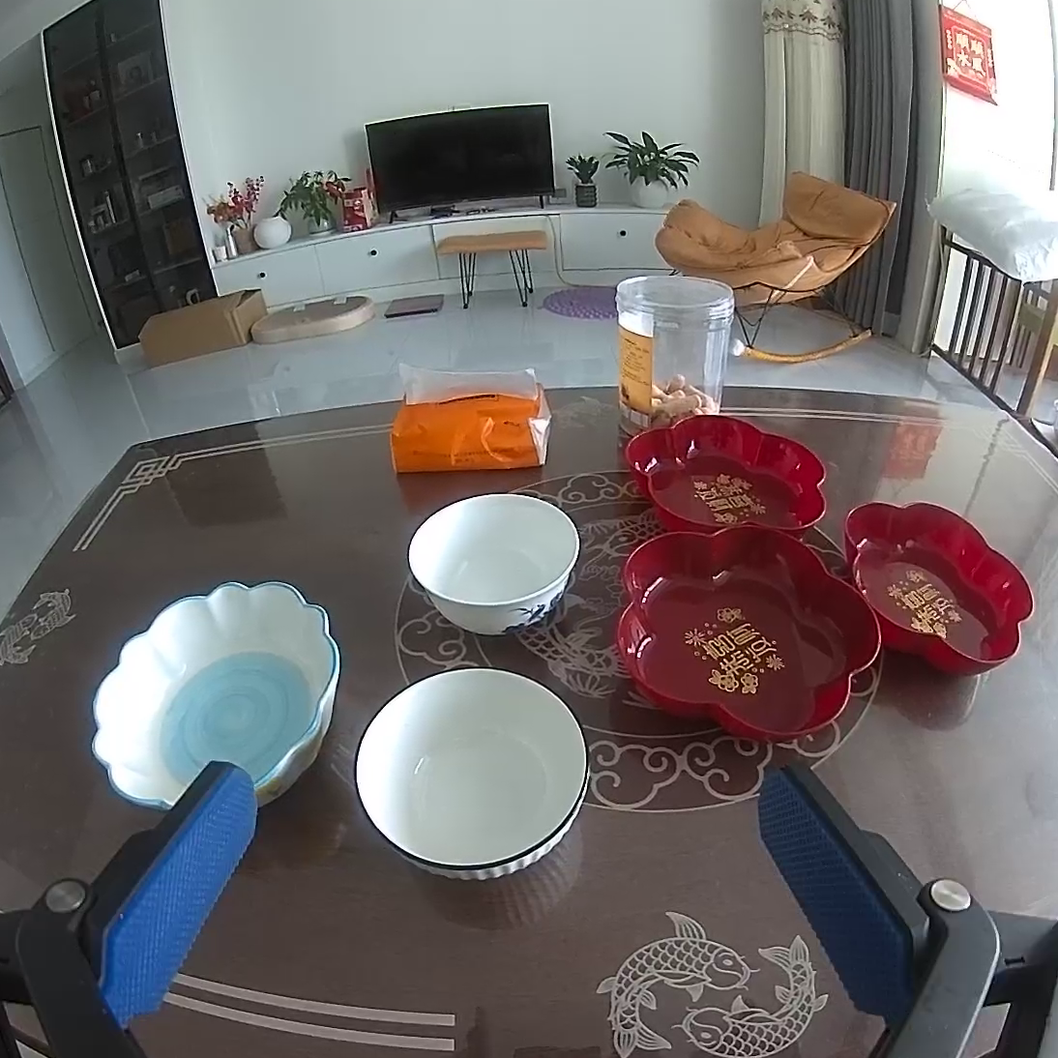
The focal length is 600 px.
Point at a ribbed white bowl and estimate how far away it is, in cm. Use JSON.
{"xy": [472, 767], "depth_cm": 31.1}
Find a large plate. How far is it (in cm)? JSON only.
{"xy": [747, 641], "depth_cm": 38.2}
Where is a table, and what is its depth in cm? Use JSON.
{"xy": [977, 801], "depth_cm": 27.5}
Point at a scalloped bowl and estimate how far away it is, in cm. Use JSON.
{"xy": [217, 686], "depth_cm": 38.4}
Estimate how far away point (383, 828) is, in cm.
26.0
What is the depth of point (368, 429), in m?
0.650
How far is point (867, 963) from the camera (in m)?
0.064
